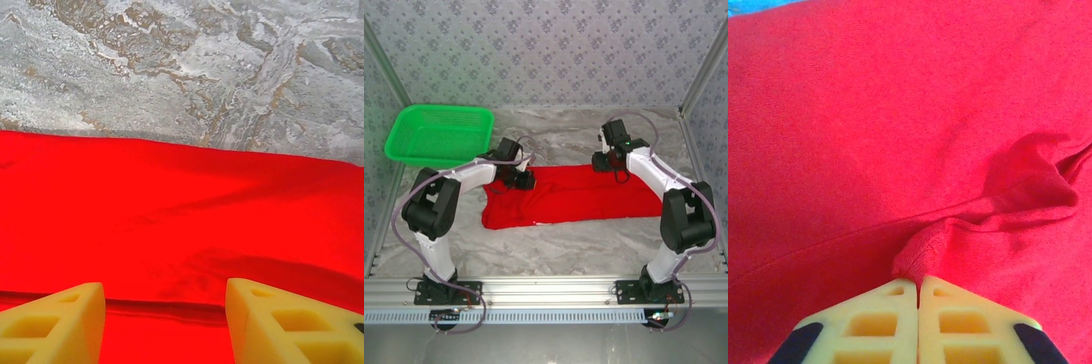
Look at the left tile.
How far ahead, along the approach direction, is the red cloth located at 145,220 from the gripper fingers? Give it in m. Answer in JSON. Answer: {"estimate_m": 0.083}
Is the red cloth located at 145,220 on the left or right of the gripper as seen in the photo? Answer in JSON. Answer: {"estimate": "left"}
